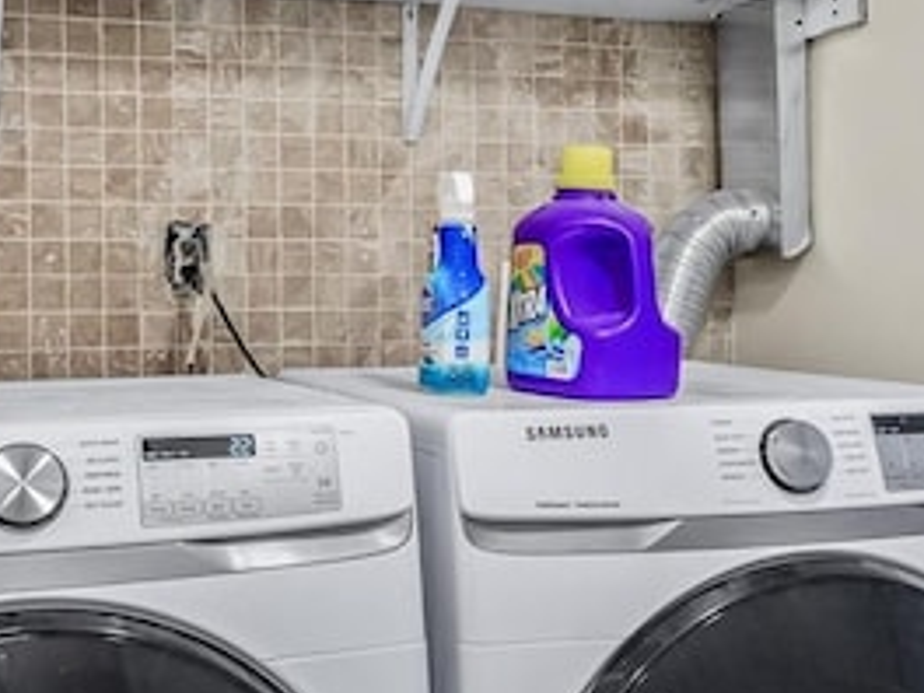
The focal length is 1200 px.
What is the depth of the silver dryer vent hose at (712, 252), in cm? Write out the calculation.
Endpoints: (763, 197), (664, 322)
Actual size ≈ 25.6 cm
Size in pixels = sqrt((763 - 664)^2 + (322 - 197)^2) = 159 px
Depth = focal length * actual size / size in pixels = 1200 * 25.6 / 159 = 193.2 cm
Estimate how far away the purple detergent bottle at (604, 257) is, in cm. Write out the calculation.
Endpoints: (592, 143), (592, 401)
Actual size ≈ 28.5 cm
Size in pixels = 401 - 143 = 258 px
Depth = focal length * actual size / size in pixels = 1200 * 28.5 / 258 = 132.6 cm
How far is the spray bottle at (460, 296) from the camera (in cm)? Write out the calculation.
Endpoints: (456, 171), (454, 393)
Actual size ≈ 26.0 cm
Size in pixels = sqrt((456 - 454)^2 + (393 - 171)^2) = 222 px
Depth = focal length * actual size / size in pixels = 1200 * 26.0 / 222 = 140.5 cm
